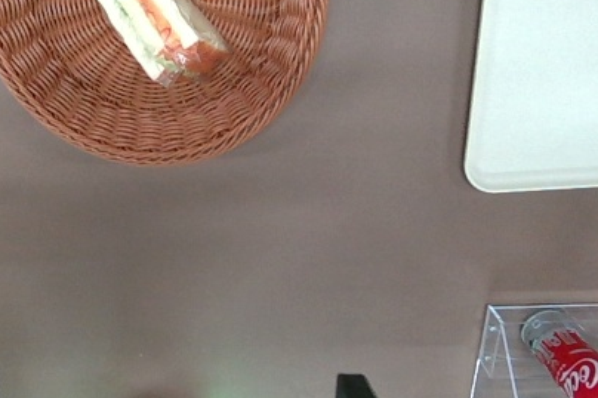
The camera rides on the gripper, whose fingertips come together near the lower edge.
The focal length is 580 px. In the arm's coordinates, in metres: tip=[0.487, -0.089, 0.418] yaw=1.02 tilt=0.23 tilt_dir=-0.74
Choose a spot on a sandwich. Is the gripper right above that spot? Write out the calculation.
Sandwich: pixel (153, 3)
Spot straight below the gripper: (216, 88)
Gap right in the image: about -0.044 m
Gap up in the image: about 0.082 m
Image right, in the arm's axes = (cos(yaw), sin(yaw)) = (cos(1.02), sin(1.02)) = (0.523, 0.852)
Image up, in the arm's axes = (-sin(yaw), cos(yaw)) = (-0.852, 0.523)
Move = gap right * image right + gap up * image up = -0.044 * (0.523, 0.852) + 0.082 * (-0.852, 0.523) = (-0.093, 0.005) m
Goal = tip + move = (0.487, -0.089) + (-0.093, 0.005) = (0.394, -0.084) m
Distance to move = sqrt((-0.093)^2 + 0.005^2) = 0.093 m
Lined up (within 0.02 m)? 0.093 >= 0.02, so no
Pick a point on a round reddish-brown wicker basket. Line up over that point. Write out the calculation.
Round reddish-brown wicker basket: pixel (42, 96)
Spot straight below the gripper: (216, 88)
Gap right in the image: about -0.156 m
Gap up in the image: about -0.001 m
Image right, in the arm's axes = (cos(yaw), sin(yaw)) = (cos(1.02), sin(1.02)) = (0.523, 0.852)
Image up, in the arm's axes = (-sin(yaw), cos(yaw)) = (-0.852, 0.523)
Move = gap right * image right + gap up * image up = -0.156 * (0.523, 0.852) + (-0.001) * (-0.852, 0.523) = (-0.081, -0.133) m
Goal = tip + move = (0.487, -0.089) + (-0.081, -0.133) = (0.406, -0.222) m
Distance to move = sqrt((-0.081)^2 + (-0.133)^2) = 0.156 m
Lined up to begin with (within 0.02 m)? 0.156 >= 0.02, so no
